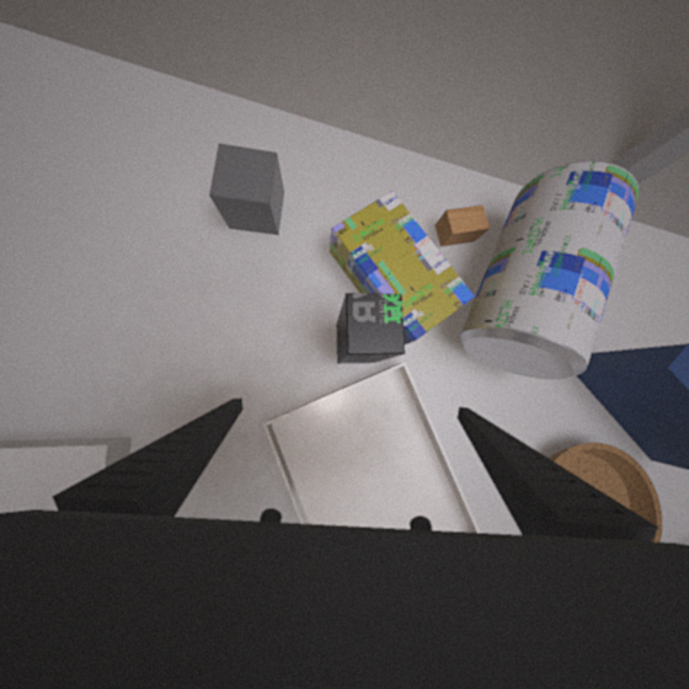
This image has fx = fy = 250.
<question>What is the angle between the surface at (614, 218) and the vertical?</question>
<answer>81°.</answer>
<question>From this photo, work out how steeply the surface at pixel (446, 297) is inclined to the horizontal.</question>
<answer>0°.</answer>
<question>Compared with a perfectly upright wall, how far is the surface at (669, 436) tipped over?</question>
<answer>0°.</answer>
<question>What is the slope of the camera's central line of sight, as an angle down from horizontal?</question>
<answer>81°.</answer>
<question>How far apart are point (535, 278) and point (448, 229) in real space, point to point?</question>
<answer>7 centimeters.</answer>
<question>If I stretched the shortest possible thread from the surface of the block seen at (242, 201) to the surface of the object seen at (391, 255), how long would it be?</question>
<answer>4 centimeters.</answer>
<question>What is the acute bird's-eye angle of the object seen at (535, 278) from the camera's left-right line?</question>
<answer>65°.</answer>
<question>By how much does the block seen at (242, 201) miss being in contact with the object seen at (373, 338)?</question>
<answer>8 centimeters.</answer>
